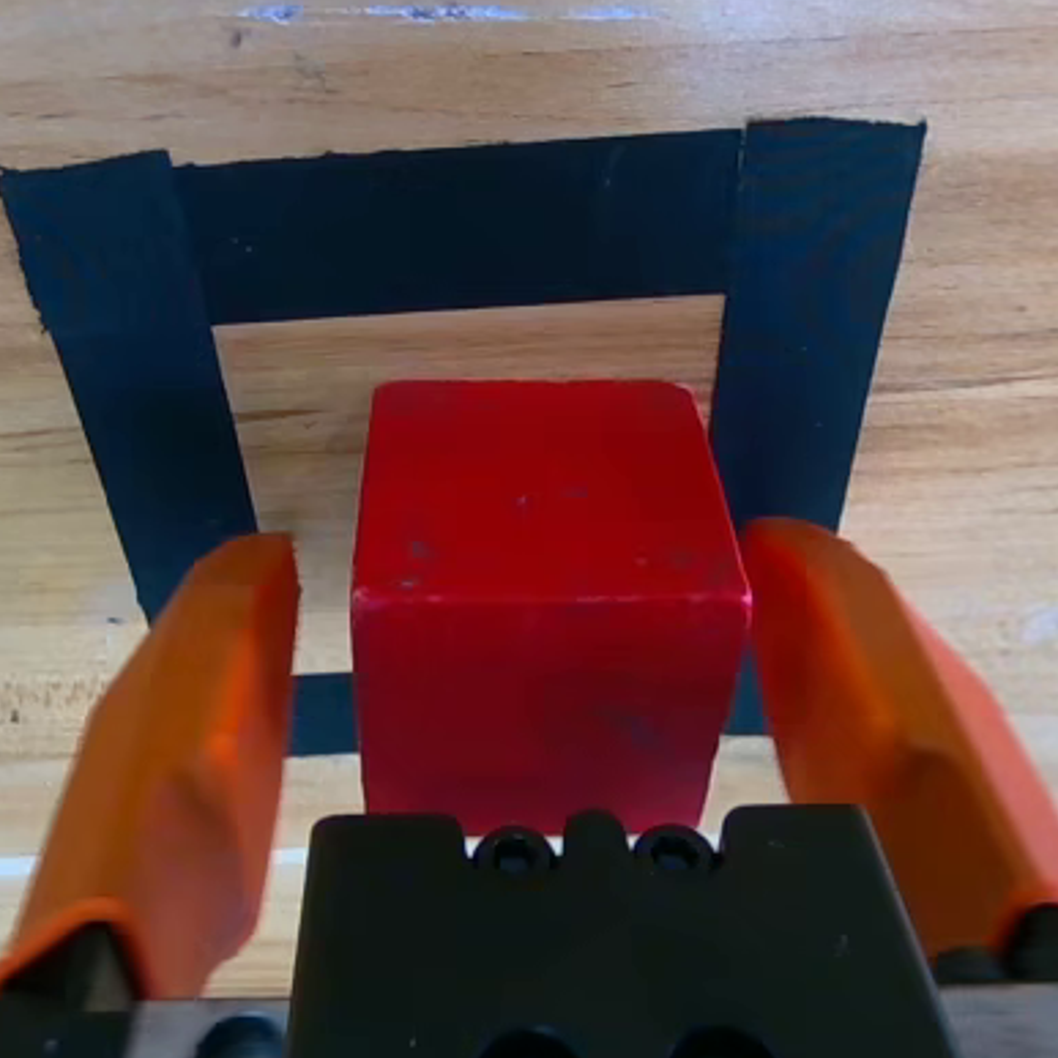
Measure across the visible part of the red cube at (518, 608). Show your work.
Actual span ~ 3.9 cm
Edges: (351, 608), (747, 608)
Span in the image = 747 - 351 = 396 px
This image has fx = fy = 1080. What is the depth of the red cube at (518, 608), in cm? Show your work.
Distance = focal length * actual span / span in the image = 1080 * 3.9 / 396 = 10.6 cm
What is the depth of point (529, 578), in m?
0.11
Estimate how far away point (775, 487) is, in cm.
14.7
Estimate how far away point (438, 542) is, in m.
0.11
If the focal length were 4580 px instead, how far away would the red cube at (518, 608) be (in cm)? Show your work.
Distance = focal length * actual span / span in the image = 4580 * 3.9 / 396 = 45.1 cm
